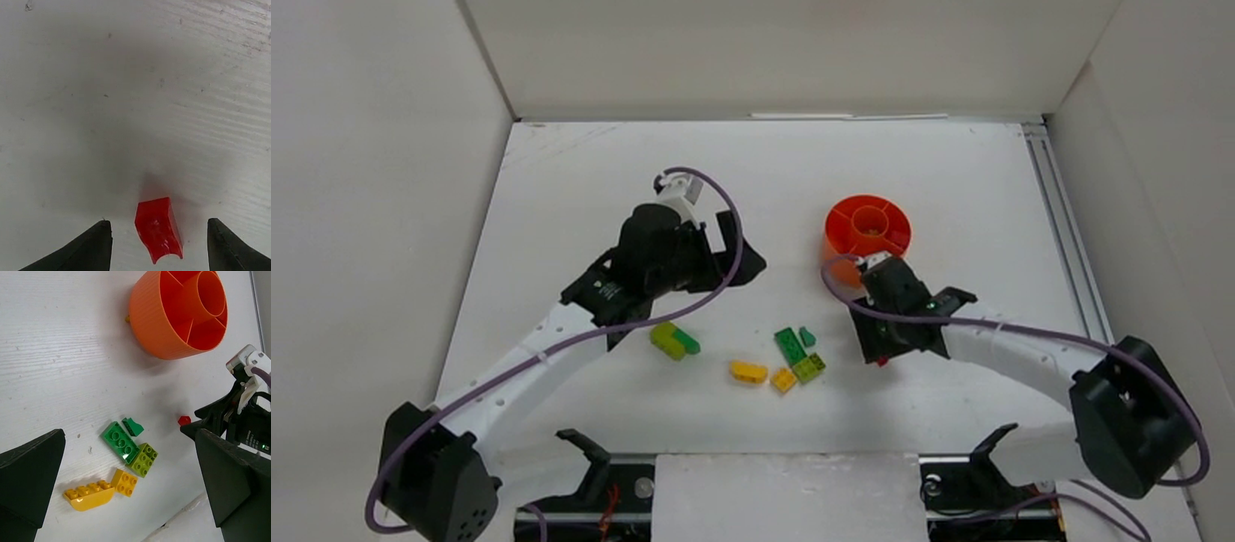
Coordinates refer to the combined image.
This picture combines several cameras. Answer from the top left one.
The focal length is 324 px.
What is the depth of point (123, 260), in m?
0.176
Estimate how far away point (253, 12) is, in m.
0.126
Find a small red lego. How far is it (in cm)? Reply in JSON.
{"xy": [158, 228], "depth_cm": 15.2}
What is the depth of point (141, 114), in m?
0.143
